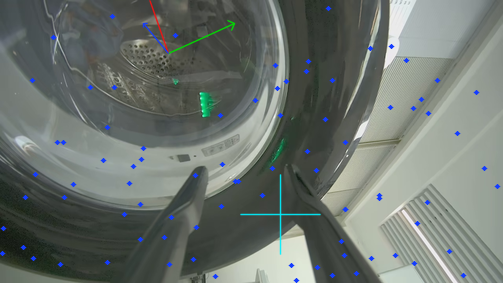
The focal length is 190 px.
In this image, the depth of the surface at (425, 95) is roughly 102 centimetres.
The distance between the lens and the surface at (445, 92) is 98 centimetres.
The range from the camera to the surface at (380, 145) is 119 centimetres.
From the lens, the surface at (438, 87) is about 100 centimetres away.
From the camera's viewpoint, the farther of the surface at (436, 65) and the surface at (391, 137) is the surface at (391, 137).
